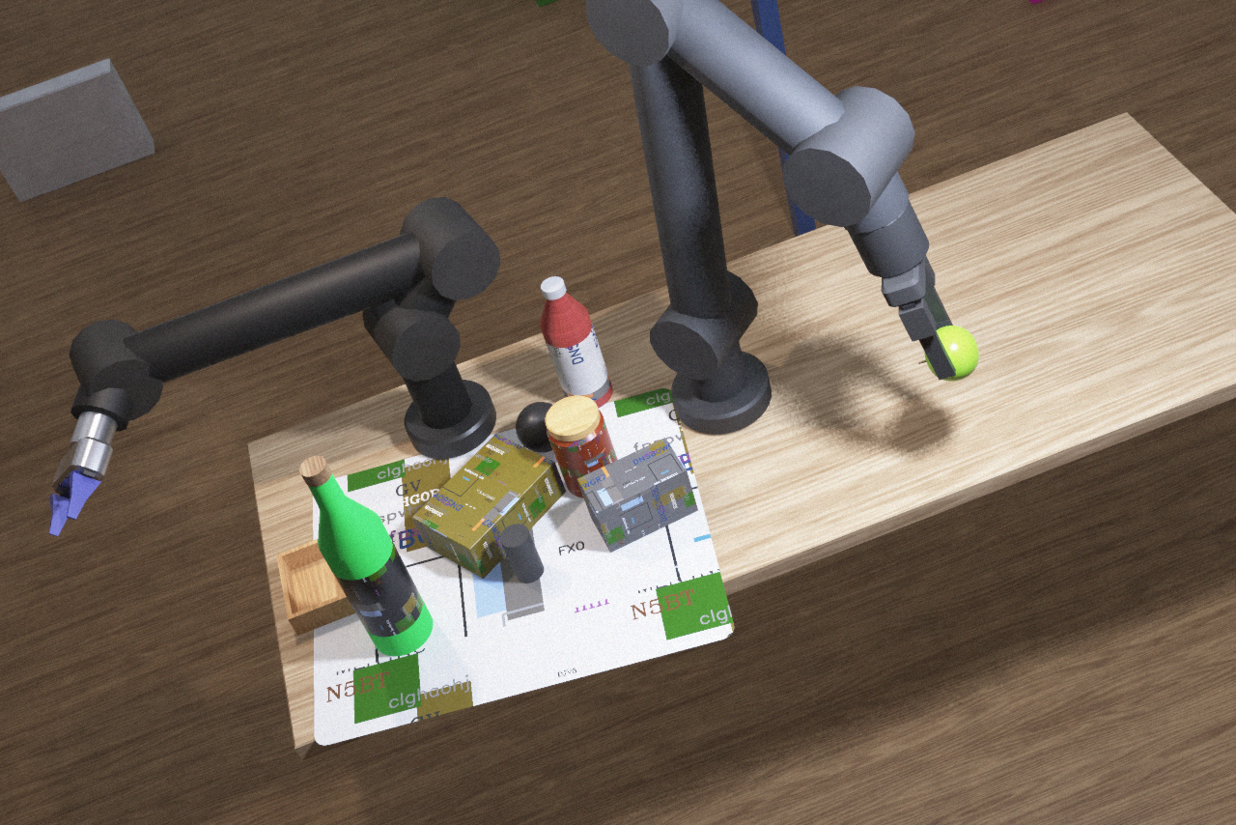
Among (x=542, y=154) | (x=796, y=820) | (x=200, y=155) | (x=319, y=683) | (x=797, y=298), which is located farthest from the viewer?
(x=200, y=155)

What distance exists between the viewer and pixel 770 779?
93.24 inches

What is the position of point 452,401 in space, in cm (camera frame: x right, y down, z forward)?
(-21.8, -1.5, 197.6)

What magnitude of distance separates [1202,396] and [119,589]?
2106 mm

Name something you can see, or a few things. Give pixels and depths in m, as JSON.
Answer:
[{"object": "ball", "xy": [534, 427], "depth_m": 1.930}, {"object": "tray", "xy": [310, 589], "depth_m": 1.897}]

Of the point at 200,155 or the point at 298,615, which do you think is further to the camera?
the point at 200,155

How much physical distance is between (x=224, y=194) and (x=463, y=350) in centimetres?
104.2

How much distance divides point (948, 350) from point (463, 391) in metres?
0.667

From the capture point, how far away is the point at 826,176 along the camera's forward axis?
4.854 feet

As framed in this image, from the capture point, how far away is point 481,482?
188.1 cm

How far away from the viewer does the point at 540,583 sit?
71.78 inches

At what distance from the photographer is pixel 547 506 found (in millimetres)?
1897

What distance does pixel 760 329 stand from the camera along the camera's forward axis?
2047mm

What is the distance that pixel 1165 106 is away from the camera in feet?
10.809

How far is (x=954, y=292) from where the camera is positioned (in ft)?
6.602

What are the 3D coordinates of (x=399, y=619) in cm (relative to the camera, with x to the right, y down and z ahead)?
(-25.5, 24.2, 175.2)

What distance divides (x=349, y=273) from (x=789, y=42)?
223.1 centimetres

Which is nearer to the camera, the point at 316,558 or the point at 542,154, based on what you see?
the point at 316,558
